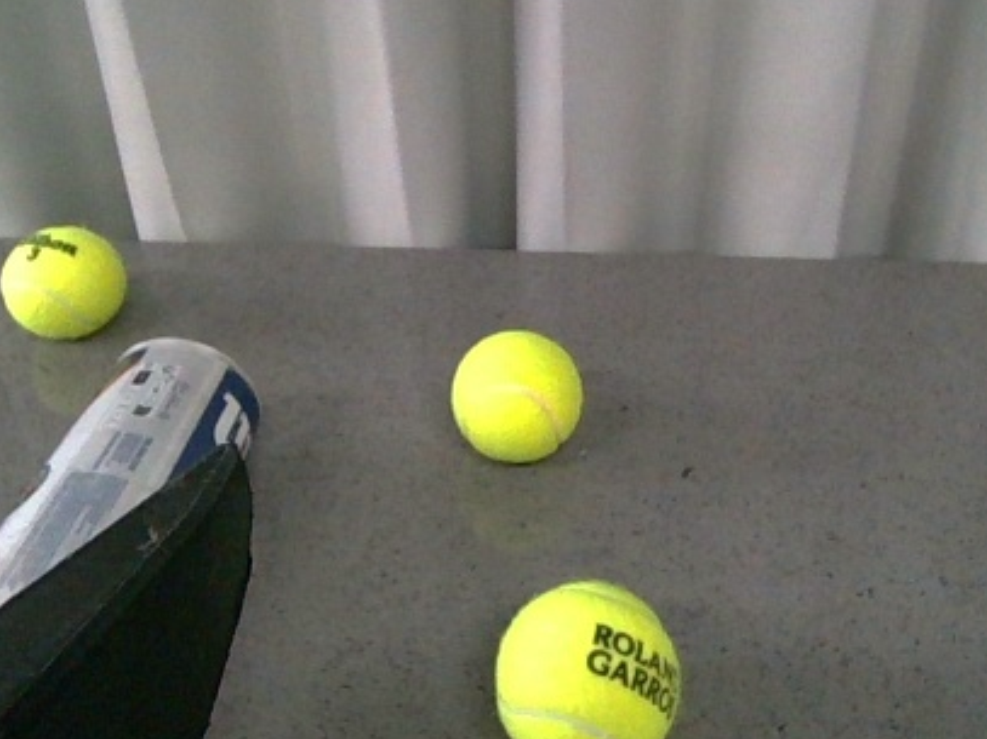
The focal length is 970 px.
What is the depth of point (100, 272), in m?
0.59
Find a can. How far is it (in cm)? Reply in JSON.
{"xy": [178, 400], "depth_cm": 43.6}
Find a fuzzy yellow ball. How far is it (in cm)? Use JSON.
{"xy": [64, 275], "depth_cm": 56.9}
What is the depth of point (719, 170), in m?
0.69
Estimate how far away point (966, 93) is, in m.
0.66
